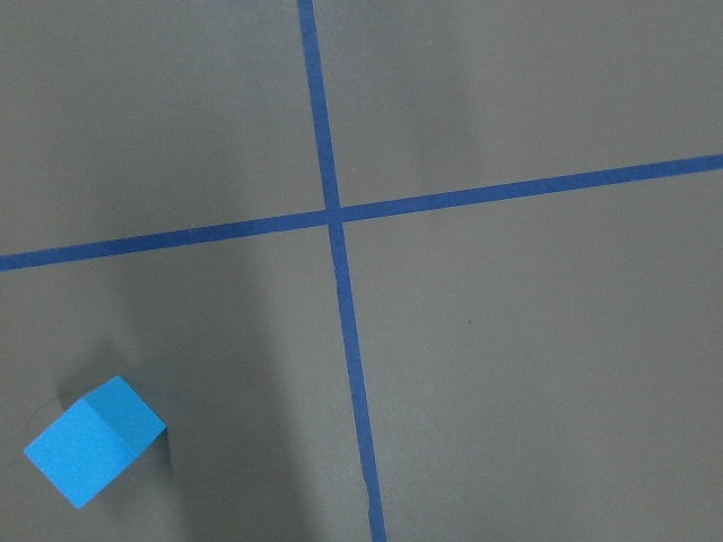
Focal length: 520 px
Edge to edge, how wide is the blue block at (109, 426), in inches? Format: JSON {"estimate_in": 1.8}
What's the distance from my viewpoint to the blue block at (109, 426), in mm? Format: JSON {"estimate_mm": 301}
